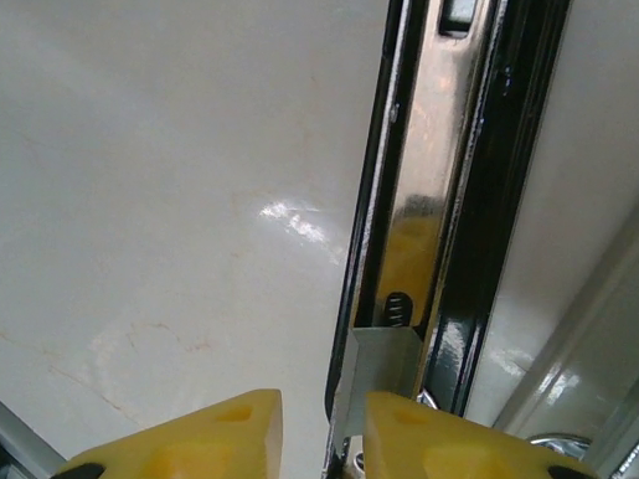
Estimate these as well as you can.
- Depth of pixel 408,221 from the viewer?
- 4.0 in.
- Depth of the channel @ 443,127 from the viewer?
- 3.7 in.
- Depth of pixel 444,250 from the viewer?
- 4.0 in.
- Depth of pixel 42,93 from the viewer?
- 6.1 in.
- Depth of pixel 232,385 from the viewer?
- 6.3 in.
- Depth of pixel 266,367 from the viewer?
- 5.9 in.
